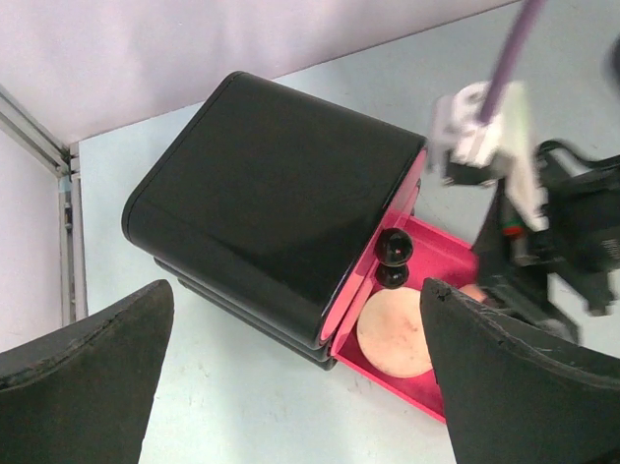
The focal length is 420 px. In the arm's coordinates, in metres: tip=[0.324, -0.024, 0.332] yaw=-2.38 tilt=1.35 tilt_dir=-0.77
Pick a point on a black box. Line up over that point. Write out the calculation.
Black box: at (264, 196)
Spot straight below the gripper: (346, 393)
Error right in the picture ≈ -0.049 m
Error up in the picture ≈ 0.130 m
Picture right, in the arm's axes = (cos(yaw), sin(yaw)) = (cos(-2.38), sin(-2.38)) = (-0.724, -0.690)
Picture up, in the arm's axes = (-sin(yaw), cos(yaw)) = (0.690, -0.724)
Move = error right * picture right + error up * picture up = -0.049 * (-0.724, -0.690) + 0.130 * (0.690, -0.724) = (0.125, -0.060) m
Target = tip + move = (0.324, -0.024) + (0.125, -0.060) = (0.449, -0.084) m
Distance to move = sqrt(0.125^2 + (-0.060)^2) = 0.139 m
Lined up already (within 0.02 m)? 0.139 >= 0.02, so no
